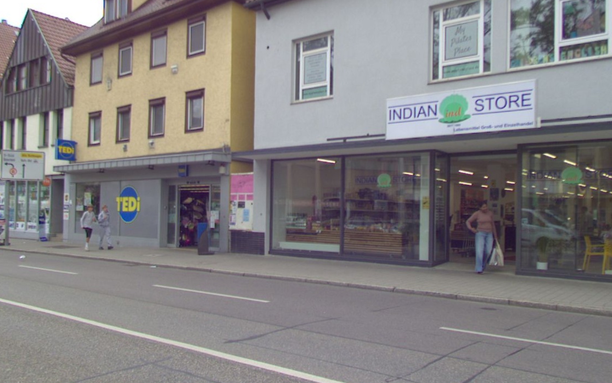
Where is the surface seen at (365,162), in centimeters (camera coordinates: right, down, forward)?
(179, -86, 1673)

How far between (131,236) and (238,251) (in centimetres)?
606

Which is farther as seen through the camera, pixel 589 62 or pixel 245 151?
pixel 245 151

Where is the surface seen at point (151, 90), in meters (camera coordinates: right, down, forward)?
(-6.16, -3.91, 21.44)

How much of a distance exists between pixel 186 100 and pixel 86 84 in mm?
7192

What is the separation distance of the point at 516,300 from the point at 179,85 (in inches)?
581

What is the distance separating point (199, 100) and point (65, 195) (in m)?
9.63

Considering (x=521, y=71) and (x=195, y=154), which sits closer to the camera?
(x=521, y=71)

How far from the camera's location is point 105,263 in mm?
16277

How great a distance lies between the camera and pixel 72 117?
2497cm

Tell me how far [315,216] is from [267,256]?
3002 mm

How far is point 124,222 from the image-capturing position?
2202cm

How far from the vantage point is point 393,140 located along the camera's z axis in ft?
44.7

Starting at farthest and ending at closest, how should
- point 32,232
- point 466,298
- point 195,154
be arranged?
point 32,232 → point 195,154 → point 466,298

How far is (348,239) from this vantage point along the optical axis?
1650cm

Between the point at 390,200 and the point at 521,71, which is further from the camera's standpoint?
the point at 390,200

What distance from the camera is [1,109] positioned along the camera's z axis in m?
29.4

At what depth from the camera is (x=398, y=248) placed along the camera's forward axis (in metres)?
15.6

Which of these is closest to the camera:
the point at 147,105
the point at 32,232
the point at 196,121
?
the point at 196,121

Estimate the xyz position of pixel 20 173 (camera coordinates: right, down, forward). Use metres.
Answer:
(-12.26, -0.73, 22.65)

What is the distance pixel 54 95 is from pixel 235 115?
1206 centimetres

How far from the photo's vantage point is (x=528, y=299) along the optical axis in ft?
31.2

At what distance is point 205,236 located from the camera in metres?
17.9
